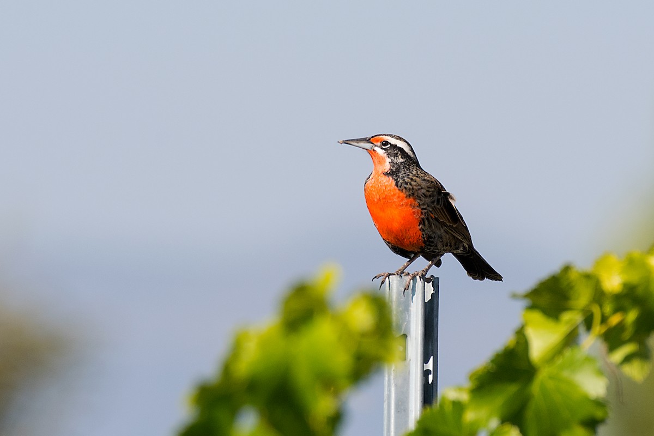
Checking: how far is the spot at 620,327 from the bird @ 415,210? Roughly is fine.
About 698 mm

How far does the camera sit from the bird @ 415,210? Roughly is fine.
About 1365 mm

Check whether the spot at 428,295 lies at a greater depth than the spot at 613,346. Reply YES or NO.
YES

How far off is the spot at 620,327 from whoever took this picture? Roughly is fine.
About 672 mm

